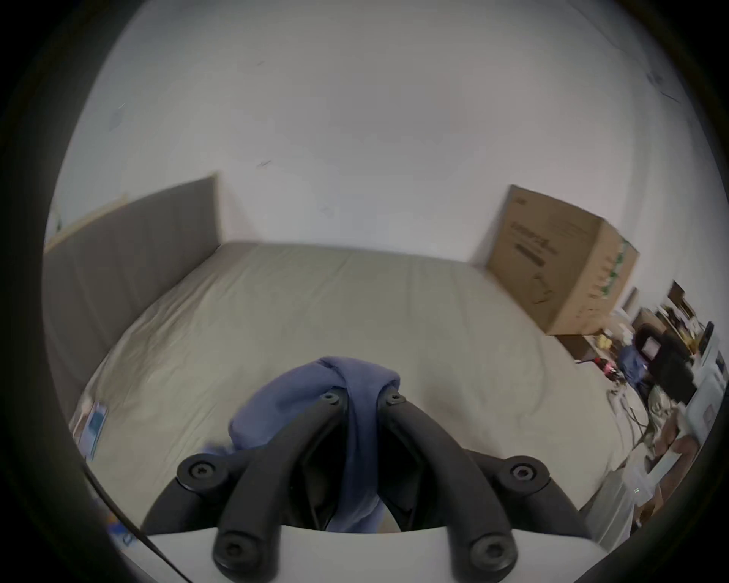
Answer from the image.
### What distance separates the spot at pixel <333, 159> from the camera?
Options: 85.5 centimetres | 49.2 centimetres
85.5 centimetres

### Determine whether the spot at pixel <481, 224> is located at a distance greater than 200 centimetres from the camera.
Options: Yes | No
No

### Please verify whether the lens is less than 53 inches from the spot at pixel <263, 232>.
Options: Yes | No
Yes

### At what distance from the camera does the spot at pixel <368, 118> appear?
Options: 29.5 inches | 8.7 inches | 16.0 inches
29.5 inches

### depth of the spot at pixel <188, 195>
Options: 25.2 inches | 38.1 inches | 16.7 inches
25.2 inches

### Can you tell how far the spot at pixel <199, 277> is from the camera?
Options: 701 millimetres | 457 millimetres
701 millimetres

